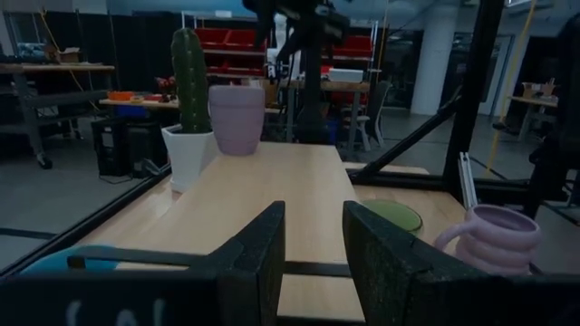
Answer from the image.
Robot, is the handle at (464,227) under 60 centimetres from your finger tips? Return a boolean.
True
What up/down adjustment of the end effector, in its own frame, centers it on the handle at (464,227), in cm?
Down by 15.5 centimetres.
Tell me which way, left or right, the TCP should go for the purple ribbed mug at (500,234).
Right.
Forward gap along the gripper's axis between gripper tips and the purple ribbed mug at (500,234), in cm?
22.0 centimetres.
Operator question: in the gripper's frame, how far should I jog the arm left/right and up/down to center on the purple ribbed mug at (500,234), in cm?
Right by 25.3 centimetres / down by 15.2 centimetres.
